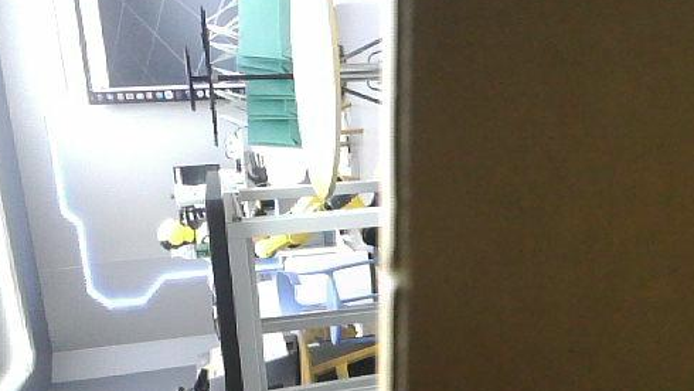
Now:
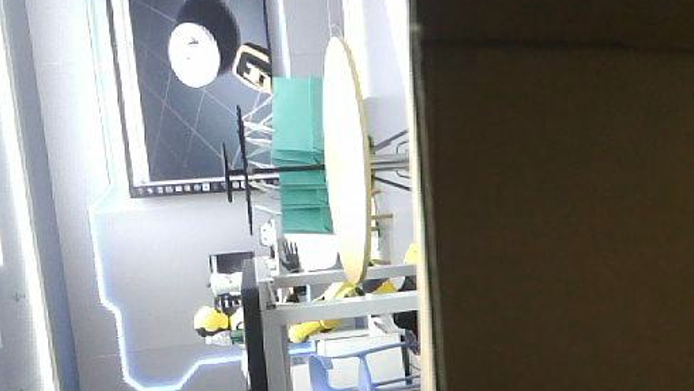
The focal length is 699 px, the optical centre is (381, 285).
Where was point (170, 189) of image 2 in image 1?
[131, 96]
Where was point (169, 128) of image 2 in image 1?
[128, 29]
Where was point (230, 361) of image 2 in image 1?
[196, 276]
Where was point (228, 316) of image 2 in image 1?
[193, 229]
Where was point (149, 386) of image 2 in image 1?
[113, 299]
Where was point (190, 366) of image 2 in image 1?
[155, 279]
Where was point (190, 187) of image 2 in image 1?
[152, 95]
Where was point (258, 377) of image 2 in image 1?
[223, 290]
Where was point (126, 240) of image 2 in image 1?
[86, 148]
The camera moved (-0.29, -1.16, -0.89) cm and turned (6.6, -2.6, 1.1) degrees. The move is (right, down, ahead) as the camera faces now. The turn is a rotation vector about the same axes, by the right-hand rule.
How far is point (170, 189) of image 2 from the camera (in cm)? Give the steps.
In image 1: (131, 96)
Lens distortion: small
Corrected for the turn = (131, 96) rotated by (-6.6, 2.6, -1.1) degrees = (169, 187)
Disparity in y = 187 - 189 = -2 px, too small to triangulate
Depth by eye ~ 530.1 cm
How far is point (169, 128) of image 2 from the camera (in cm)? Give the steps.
In image 1: (128, 29)
Lens distortion: small
Corrected for the turn = (128, 29) rotated by (-6.6, 2.6, -1.1) degrees = (167, 124)
Disparity in y = 124 - 128 = -4 px, too small to triangulate
Depth by eye ~ 521.3 cm
